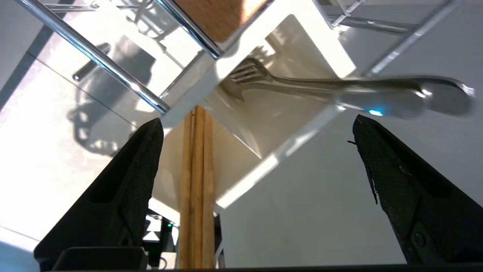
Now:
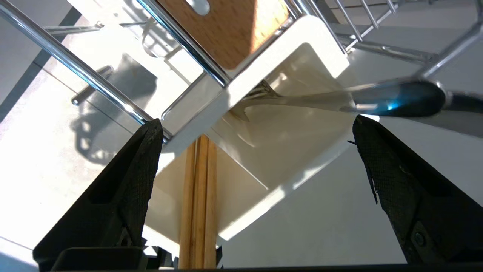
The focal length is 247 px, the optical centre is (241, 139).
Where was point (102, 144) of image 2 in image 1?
[100, 134]
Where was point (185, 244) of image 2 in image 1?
[184, 212]
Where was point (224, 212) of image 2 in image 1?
[221, 180]
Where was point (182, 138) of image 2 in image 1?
[178, 109]
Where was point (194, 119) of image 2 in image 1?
[189, 91]
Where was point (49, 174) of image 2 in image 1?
[50, 165]
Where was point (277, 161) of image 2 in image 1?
[269, 133]
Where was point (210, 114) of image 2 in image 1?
[204, 85]
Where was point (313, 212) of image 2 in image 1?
[305, 182]
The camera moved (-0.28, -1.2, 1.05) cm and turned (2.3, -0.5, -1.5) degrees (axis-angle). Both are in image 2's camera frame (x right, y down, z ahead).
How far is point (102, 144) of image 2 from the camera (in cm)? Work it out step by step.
In image 1: (100, 134)
Lens distortion: small
Without the rotation = (100, 134) rotated by (-2.3, 0.5, 1.5) degrees = (103, 140)
Disparity in y = 140 - 144 = -4 px, too small to triangulate
Estimated depth: about 72.6 cm
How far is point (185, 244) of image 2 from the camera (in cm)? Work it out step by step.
In image 1: (184, 212)
Lens distortion: small
Without the rotation = (184, 212) rotated by (-2.3, 0.5, 1.5) degrees = (184, 221)
Disparity in y = 221 - 244 = -23 px
Pixels from centre = 221 - 139 = 82 px
Depth = (focal length * move down - pixels from centre * move ahead) / disparity = (247 * (-1.2) - 82 * 1.05) / (-23) = (-296.4 - 86.1) / (-23) = -382.5 / (-23) = 16.6 cm
